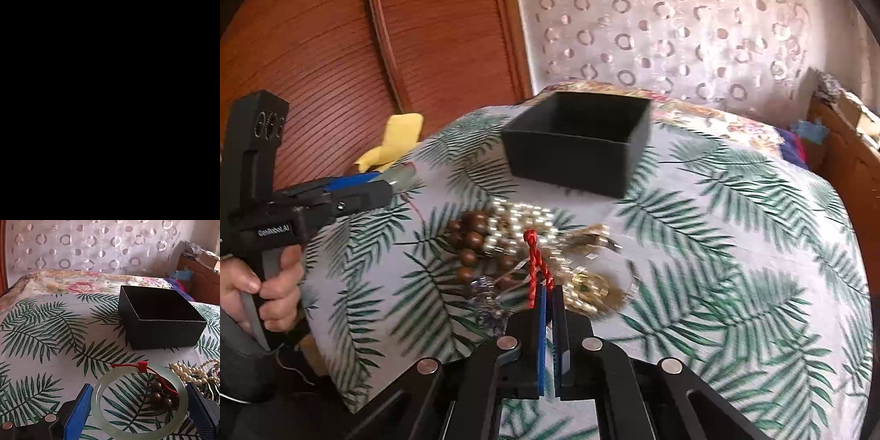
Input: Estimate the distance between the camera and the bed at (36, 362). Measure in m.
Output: 0.22
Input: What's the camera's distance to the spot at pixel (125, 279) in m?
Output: 1.38
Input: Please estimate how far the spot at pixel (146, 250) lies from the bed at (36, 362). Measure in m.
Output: 2.16
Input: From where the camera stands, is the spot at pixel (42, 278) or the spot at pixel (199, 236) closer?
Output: spot at pixel (42, 278)
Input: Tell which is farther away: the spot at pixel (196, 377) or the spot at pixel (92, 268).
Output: spot at pixel (92, 268)
